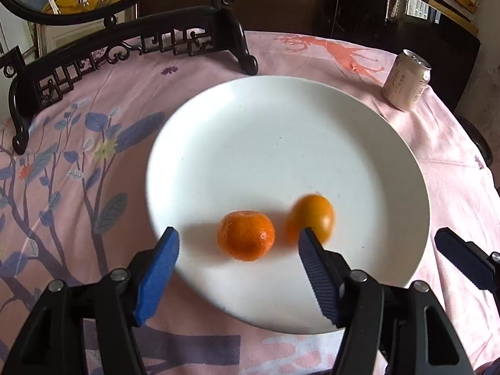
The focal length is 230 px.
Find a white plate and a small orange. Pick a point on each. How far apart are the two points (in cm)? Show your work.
White plate: at (257, 143), depth ≈ 22.9 cm
Small orange: at (244, 233), depth ≈ 13.9 cm
Difference across the image ≈ 6.8 cm
Depth difference = 22.9 - 13.9 = 9.0 cm
Total distance = sqrt(difference across the image^2 + depth difference^2) = sqrt(6.8^2 + 9.0^2) = 11.3 cm
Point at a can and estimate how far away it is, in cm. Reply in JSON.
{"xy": [409, 77], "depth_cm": 25.2}
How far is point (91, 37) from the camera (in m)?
0.23
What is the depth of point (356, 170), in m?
0.21
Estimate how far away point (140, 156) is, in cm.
21.2
